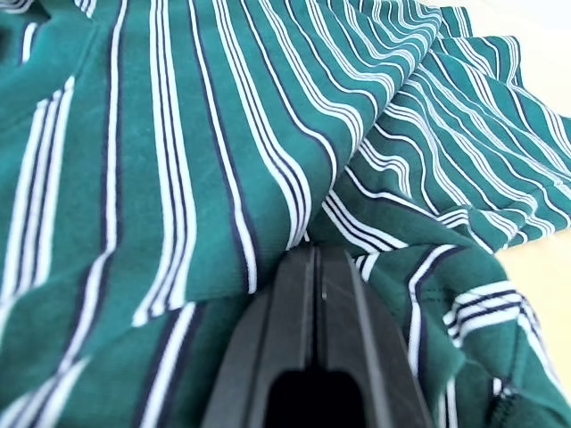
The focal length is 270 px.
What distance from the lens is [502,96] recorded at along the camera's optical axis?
215 millimetres

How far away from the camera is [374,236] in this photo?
10.5cm

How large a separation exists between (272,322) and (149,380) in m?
0.038

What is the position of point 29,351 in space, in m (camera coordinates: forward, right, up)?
(0.076, -0.075, -0.035)

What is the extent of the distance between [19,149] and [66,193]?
0.081ft

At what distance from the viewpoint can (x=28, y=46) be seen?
124 mm

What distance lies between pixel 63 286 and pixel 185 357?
4.9 cm

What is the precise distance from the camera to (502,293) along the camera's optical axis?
0.290 feet

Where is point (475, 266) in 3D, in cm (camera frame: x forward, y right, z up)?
(9.2, 6.2, -1.2)

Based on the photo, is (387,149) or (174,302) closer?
(174,302)

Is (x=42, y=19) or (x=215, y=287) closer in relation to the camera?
(x=215, y=287)

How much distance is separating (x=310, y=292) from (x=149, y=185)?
0.073 m

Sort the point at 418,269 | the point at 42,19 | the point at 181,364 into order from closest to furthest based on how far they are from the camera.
the point at 181,364, the point at 418,269, the point at 42,19

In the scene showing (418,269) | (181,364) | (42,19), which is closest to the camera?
(181,364)

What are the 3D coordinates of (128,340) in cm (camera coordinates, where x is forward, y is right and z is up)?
(7.7, -4.7, -3.2)

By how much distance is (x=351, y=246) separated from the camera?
0.102m

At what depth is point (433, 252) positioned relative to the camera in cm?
9.8

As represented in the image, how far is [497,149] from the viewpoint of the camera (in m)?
0.178

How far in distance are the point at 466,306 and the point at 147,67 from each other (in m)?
0.162

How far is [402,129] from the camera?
0.153 metres

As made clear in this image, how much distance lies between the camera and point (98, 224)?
97 millimetres

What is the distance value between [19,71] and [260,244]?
0.439ft

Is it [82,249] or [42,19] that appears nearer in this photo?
[82,249]
